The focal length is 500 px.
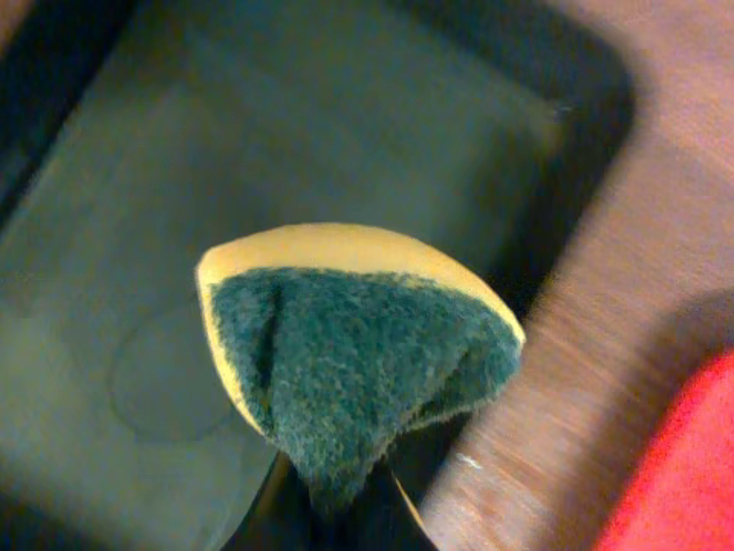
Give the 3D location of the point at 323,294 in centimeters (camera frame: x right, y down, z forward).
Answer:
(-0.6, 0.3, 7.1)

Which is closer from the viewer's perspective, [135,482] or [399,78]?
[135,482]

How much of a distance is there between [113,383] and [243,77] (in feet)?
0.436

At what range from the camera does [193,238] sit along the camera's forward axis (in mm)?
194

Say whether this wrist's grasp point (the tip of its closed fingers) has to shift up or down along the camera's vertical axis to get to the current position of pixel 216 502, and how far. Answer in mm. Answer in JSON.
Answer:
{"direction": "down", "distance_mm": 56}

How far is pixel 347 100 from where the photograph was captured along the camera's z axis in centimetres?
20.5

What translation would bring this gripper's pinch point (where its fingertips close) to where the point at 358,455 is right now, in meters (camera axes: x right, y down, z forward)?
(0.006, -0.009, -0.026)

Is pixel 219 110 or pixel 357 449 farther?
pixel 219 110

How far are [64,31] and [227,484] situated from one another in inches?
7.18

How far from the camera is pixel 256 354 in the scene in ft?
0.240

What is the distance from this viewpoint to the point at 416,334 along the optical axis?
7.2 centimetres

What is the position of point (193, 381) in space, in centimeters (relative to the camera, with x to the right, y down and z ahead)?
(-6.8, 4.2, 19.1)

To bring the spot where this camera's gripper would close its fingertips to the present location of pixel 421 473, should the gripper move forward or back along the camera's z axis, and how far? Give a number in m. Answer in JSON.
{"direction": "forward", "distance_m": 0.109}

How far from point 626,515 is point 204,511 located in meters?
0.174

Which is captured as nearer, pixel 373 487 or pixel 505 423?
pixel 373 487

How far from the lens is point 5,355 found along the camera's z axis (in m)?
0.182

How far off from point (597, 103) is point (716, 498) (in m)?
0.175

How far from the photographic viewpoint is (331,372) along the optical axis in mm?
70

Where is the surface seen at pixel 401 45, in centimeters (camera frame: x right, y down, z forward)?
(1.4, -9.6, 20.9)

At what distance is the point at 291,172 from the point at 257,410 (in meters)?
0.142

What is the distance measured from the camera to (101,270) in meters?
0.188

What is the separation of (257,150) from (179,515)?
0.148 metres

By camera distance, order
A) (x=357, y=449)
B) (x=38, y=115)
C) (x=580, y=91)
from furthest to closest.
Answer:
(x=580, y=91), (x=38, y=115), (x=357, y=449)

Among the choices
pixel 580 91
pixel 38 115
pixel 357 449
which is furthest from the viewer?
pixel 580 91

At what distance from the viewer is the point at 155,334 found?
19.0 cm

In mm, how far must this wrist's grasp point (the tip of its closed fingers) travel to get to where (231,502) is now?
121

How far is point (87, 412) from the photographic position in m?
0.185
